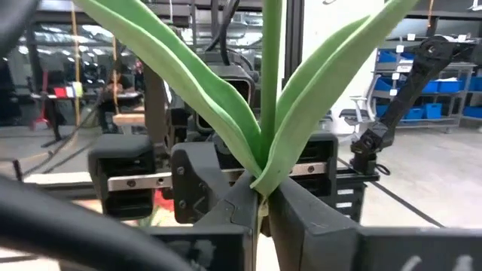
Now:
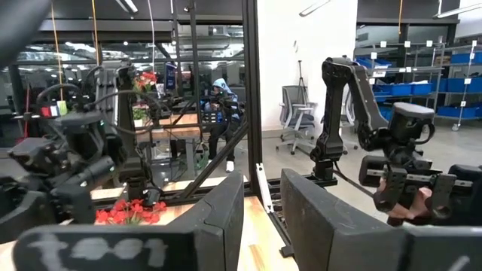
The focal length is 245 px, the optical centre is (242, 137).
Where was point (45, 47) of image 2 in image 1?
[63, 29]
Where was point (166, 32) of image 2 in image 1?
[183, 17]
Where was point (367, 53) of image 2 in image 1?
[393, 47]
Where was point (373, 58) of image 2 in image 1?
[399, 51]
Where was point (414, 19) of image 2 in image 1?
[445, 12]
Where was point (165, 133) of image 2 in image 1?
hidden
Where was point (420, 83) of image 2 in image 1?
[447, 81]
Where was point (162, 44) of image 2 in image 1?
[179, 30]
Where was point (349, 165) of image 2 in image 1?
hidden
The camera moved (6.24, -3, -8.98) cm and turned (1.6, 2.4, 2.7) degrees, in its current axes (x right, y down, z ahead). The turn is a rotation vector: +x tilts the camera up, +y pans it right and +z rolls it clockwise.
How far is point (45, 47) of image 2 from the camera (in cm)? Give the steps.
In image 1: (63, 29)
Lens distortion: small
Corrected for the turn = (63, 29) rotated by (-1.6, -2.4, -2.7) degrees = (44, 43)
Parallax in y = 43 - 47 = -4 px, too small to triangulate
Depth ~ 365.5 cm
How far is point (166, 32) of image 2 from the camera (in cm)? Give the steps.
In image 1: (183, 17)
Lens distortion: small
Corrected for the turn = (183, 17) rotated by (-1.6, -2.4, -2.7) degrees = (167, 27)
Parallax in y = 27 - 32 = -5 px, too small to triangulate
Depth ~ 374.7 cm
